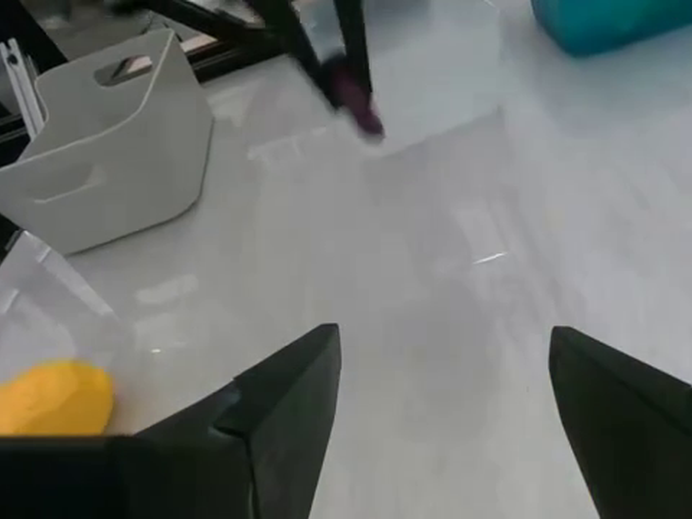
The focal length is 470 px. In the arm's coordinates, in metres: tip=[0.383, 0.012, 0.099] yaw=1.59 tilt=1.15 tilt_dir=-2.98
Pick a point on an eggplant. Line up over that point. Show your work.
Eggplant: pixel (362, 107)
Spot straight below the gripper: (516, 485)
Offset right in the picture ≈ -0.031 m
Offset up in the picture ≈ 0.132 m
Picture right, in the arm's axes = (cos(yaw), sin(yaw)) = (cos(1.59), sin(1.59)) = (-0.019, 1.000)
Picture up, in the arm's axes = (-sin(yaw), cos(yaw)) = (-1.000, -0.019)
Move = offset right × picture right + offset up × picture up = -0.031 × (-0.019, 1.000) + 0.132 × (-1.000, -0.019) = (-0.131, -0.034) m
New position = tip + move = (0.383, 0.012) + (-0.131, -0.034) = (0.252, -0.022) m
Length of the move = √((-0.131)² + (-0.034)²) = 0.135 m
Lined up to begin with (within 0.02 m)? 0.135 ≥ 0.02, so no
